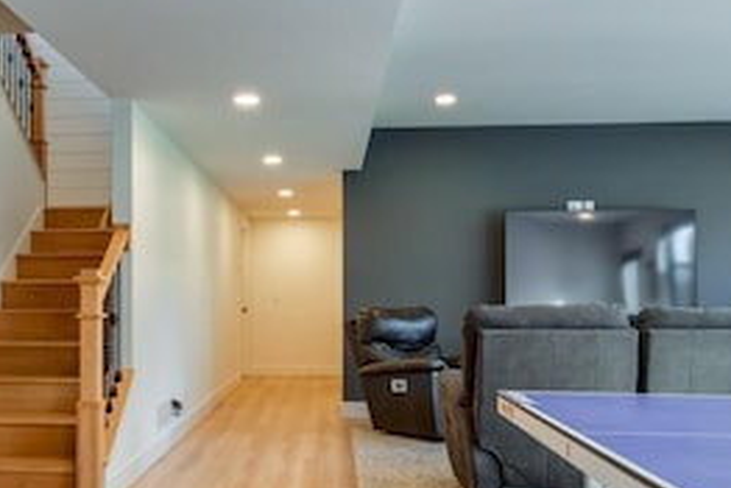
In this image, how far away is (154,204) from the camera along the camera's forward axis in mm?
5079

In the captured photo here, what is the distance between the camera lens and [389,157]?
25.0 feet

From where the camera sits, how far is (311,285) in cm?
1073

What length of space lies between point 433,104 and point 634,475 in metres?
5.45

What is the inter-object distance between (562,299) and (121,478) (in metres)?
4.33

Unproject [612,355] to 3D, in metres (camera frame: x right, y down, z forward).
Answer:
(1.10, 0.52, 3.91)

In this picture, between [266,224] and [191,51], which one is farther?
[266,224]

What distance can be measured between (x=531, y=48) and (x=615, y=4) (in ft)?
2.58

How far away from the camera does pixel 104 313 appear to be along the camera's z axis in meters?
3.93

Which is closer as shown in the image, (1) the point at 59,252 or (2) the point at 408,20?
(2) the point at 408,20

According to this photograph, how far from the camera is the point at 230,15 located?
325 centimetres

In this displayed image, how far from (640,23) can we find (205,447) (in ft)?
12.3

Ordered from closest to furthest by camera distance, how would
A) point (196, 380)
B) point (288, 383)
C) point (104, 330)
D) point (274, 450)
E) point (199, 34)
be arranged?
1. point (199, 34)
2. point (104, 330)
3. point (274, 450)
4. point (196, 380)
5. point (288, 383)

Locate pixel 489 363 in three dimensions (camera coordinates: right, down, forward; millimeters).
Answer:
(542, 558, 3821)

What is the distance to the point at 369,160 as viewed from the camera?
758cm

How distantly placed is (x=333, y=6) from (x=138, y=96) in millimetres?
1693

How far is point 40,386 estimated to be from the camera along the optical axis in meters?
4.29

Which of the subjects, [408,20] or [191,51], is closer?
[191,51]

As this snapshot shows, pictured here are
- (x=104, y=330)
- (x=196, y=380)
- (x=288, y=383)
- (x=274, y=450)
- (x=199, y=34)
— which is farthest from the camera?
(x=288, y=383)

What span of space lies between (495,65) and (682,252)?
291 centimetres

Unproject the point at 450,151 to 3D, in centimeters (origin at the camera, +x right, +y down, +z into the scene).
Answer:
(72, -83, 768)

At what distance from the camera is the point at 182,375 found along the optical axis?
5.99 metres

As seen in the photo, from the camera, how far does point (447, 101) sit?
664 centimetres
